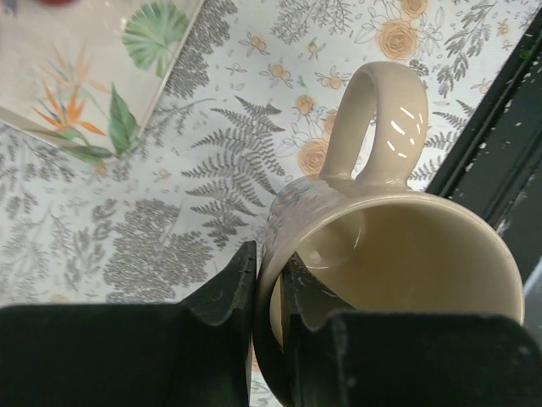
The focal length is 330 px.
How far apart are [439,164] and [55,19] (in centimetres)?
41.6

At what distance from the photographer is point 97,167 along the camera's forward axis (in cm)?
33.9

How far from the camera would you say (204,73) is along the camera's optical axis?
0.335 m

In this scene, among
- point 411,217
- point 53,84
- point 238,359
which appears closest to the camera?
point 238,359

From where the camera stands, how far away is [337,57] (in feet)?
1.106

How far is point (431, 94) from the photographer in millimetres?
341

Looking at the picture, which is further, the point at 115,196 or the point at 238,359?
the point at 115,196

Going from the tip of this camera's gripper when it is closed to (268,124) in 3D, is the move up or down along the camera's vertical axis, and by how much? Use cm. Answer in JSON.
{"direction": "up", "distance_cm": 10.4}

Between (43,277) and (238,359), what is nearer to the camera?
(238,359)

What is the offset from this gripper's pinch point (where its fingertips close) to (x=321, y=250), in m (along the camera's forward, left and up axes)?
(0.070, -0.034, -0.010)

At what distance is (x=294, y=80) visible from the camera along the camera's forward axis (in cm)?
33.8

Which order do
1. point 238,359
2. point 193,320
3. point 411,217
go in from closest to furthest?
point 193,320 < point 238,359 < point 411,217

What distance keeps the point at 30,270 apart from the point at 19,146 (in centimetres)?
13.0

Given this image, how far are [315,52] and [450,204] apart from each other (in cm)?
28.2

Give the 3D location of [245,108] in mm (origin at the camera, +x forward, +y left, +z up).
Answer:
(338, 28, 100)

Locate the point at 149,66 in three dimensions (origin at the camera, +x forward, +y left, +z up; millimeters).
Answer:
(329, 123, 140)

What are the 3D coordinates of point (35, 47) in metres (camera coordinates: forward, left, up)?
(0.325, 0.236, 0.158)

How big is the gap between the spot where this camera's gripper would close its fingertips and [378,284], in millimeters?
74

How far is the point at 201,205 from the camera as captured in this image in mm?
343

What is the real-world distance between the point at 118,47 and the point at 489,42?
0.380 metres

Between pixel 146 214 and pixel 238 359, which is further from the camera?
pixel 146 214

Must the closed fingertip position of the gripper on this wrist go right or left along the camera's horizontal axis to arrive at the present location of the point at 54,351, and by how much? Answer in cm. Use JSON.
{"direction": "left", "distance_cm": 1.9}

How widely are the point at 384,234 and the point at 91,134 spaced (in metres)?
0.300

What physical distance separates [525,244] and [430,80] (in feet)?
0.657

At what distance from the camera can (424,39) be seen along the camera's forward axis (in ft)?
1.108

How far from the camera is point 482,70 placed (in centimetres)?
34.1

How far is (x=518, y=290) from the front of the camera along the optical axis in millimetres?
108
